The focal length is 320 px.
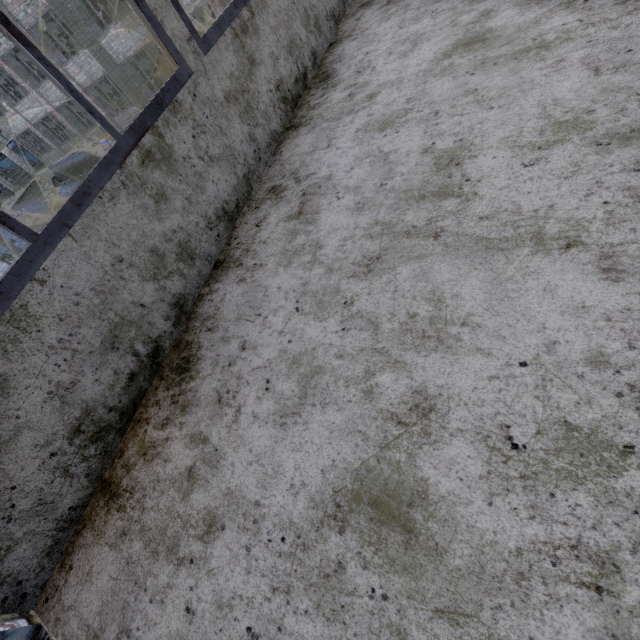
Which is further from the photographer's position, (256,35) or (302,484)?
(256,35)

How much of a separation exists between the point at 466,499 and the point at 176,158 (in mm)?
2352

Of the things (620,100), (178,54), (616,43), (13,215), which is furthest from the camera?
(13,215)

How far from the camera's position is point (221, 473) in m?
1.44

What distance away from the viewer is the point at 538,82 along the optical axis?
1798mm

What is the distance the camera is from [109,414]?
1.77 m

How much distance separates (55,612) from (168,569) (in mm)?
665

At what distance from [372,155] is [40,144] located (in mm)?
42666

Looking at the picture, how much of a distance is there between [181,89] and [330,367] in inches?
79.9

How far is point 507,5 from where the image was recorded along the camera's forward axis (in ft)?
7.69

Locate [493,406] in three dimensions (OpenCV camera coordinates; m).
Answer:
(0.60, 0.30, 1.10)

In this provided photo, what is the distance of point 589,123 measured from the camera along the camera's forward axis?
1.51 m

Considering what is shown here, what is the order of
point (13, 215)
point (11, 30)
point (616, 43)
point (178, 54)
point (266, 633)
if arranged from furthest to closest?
point (13, 215), point (178, 54), point (616, 43), point (11, 30), point (266, 633)

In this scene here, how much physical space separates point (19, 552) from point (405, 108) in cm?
333

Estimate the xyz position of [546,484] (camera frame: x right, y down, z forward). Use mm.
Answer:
(665, 483, 940)

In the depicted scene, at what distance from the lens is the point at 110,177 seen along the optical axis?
1719 millimetres

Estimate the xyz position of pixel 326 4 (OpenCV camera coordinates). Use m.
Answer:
(0.07, -3.44, 3.49)

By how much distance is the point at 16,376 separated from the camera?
1429 millimetres

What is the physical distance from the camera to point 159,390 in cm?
190

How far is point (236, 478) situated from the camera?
4.57 ft

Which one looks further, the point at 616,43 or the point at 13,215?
the point at 13,215

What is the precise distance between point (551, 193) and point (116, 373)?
2.36 m
